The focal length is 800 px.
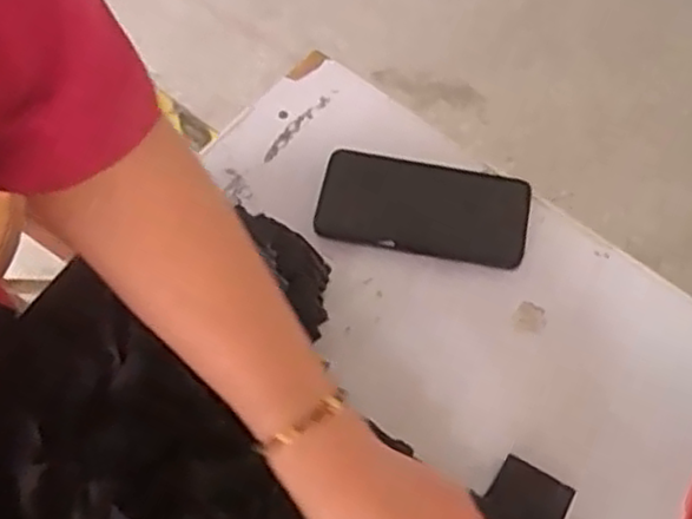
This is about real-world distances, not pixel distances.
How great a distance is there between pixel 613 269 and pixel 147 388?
0.35 m

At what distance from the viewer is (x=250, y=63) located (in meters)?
1.71

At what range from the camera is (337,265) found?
0.62m

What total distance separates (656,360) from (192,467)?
1.094 ft

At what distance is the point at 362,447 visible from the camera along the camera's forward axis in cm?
41.7

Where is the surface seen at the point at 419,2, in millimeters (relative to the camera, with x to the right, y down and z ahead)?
(164, -572, 1755)

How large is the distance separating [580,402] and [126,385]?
0.31 metres

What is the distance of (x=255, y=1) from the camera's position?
5.709ft

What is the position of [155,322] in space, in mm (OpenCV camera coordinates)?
(-99, 33, 434)

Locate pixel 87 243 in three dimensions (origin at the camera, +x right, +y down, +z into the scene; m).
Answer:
(-0.128, -0.008, 0.415)

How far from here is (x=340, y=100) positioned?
2.282ft

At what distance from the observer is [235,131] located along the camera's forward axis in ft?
2.26

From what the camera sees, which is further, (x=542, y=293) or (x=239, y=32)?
(x=239, y=32)

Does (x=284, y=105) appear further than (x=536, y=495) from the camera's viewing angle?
Yes

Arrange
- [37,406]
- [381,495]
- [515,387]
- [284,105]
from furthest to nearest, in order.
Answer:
1. [284,105]
2. [515,387]
3. [37,406]
4. [381,495]

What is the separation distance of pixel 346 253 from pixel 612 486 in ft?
0.84

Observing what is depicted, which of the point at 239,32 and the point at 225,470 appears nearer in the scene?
the point at 225,470

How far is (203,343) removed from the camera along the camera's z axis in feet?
1.40

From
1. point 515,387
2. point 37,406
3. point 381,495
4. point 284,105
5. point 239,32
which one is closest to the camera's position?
point 381,495

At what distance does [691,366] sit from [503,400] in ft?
0.46

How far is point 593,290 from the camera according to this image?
605mm

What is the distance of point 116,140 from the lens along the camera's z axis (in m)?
0.39

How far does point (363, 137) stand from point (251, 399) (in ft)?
1.01
